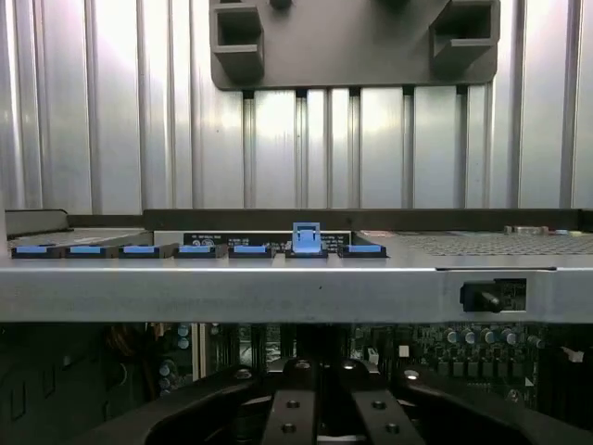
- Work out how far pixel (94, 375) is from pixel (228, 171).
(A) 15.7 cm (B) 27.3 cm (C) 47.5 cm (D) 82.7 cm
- A
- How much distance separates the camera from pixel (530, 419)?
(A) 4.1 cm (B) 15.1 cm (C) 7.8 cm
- C
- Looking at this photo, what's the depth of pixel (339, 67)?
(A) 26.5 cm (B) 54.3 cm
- A
